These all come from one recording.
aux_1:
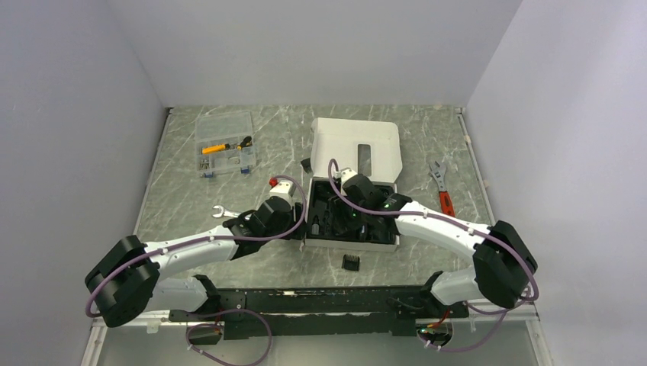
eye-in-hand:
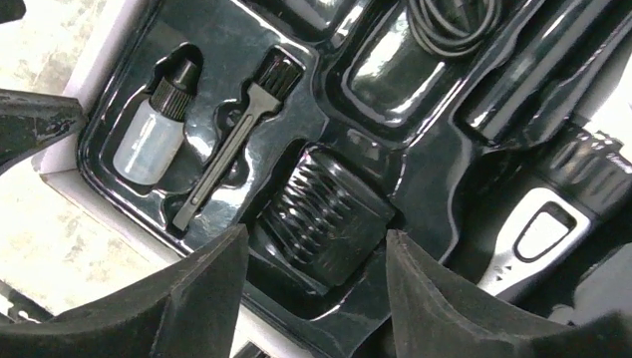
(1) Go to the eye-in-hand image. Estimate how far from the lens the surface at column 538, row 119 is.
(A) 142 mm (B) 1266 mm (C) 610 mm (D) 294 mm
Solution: A
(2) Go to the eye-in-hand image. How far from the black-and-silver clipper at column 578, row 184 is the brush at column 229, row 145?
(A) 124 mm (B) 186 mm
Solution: A
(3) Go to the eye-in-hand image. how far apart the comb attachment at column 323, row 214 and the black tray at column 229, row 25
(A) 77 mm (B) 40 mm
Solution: A
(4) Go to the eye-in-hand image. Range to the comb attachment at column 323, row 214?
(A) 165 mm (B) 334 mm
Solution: A
